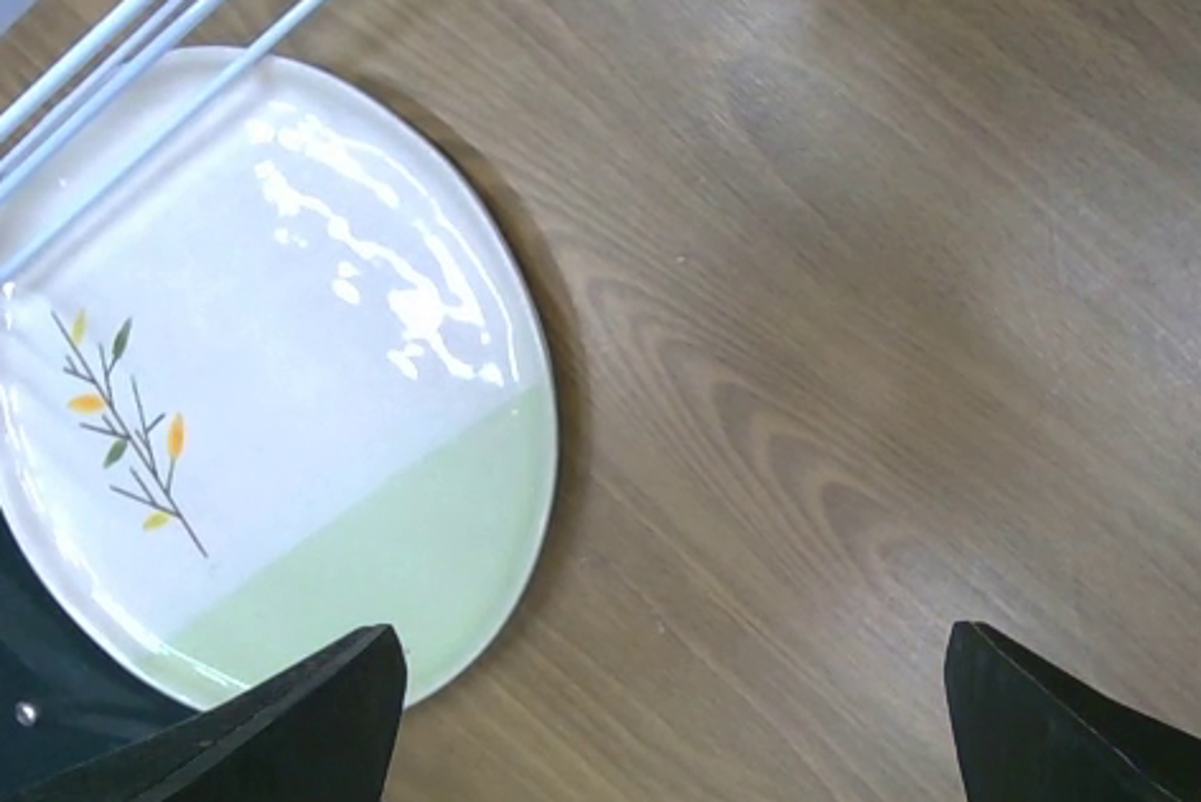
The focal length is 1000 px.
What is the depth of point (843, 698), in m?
0.30
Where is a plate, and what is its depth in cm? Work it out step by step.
Location: (263, 398)
Edges: (107, 197), (475, 659)
Size in the image = √((475 − 107)² + (659 − 197)²) = 591 px
Actual size ≈ 18.4 cm
Distance = focal length × actual size ÷ size in the image = 1000 × 18.4 ÷ 591 = 31.1 cm
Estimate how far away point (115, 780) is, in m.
0.09
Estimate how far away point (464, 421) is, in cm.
29.8
